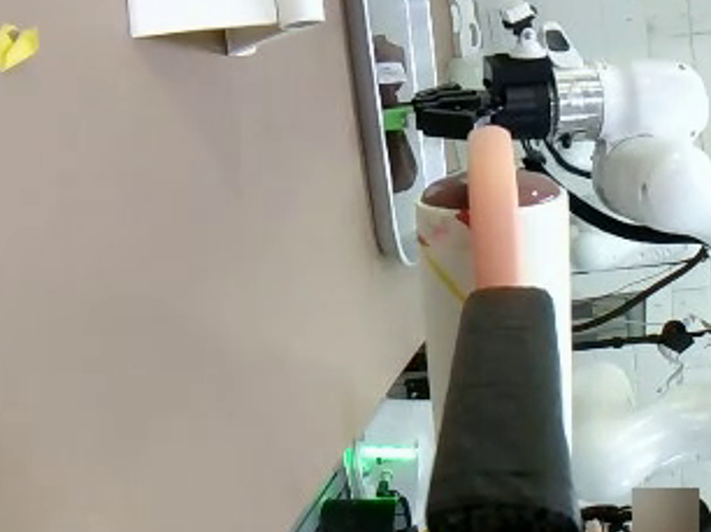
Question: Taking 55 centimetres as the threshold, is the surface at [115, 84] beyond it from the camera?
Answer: no

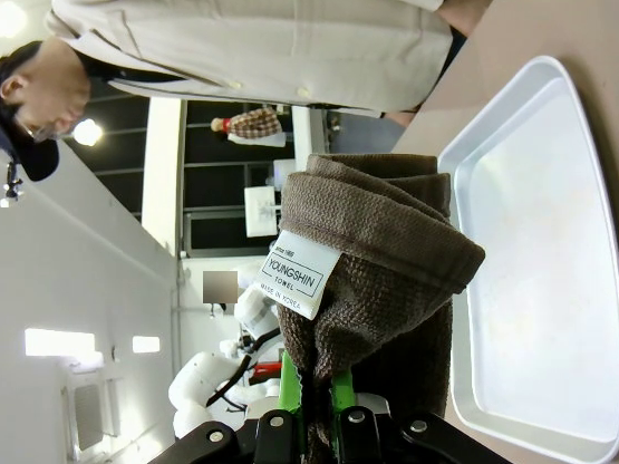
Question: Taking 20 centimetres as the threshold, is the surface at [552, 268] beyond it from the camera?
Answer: yes

